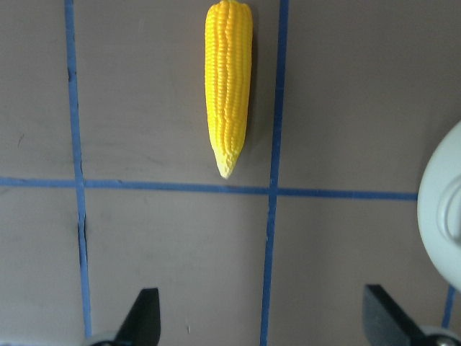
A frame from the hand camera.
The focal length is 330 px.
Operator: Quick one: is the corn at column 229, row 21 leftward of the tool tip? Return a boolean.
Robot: true
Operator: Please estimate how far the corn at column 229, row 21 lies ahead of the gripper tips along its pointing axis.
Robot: about 181 millimeters
